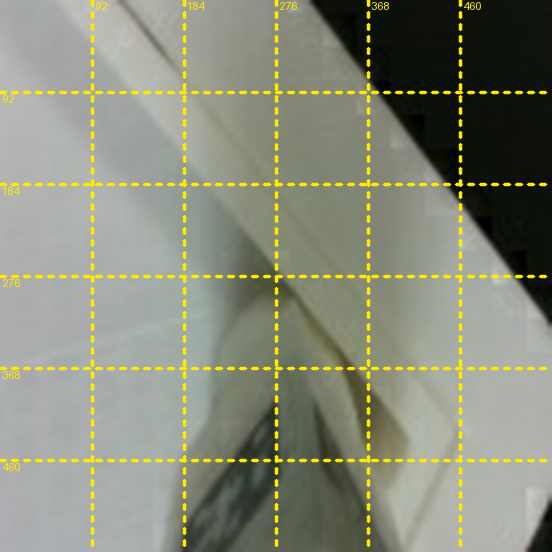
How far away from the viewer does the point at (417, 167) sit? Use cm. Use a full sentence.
The camera is separated from the point at (417, 167) by 12.7 cm.
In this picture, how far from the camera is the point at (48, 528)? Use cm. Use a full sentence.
The estimated depth of the point at (48, 528) from the camera is 16.1 cm.
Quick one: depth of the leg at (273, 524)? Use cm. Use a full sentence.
Seen from the camera, the leg at (273, 524) lies at a depth of 8.3 cm.
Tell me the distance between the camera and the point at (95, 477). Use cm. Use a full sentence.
The distance from the camera to the point at (95, 477) comes out to 16.0 cm.
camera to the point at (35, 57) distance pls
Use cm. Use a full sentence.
The point at (35, 57) appears at a camera distance of 14.9 cm.
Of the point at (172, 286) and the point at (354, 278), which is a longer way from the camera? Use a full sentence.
Given the point at (172, 286) and the point at (354, 278), the farther one from the lens is the point at (172, 286).
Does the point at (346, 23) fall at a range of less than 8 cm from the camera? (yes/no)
No
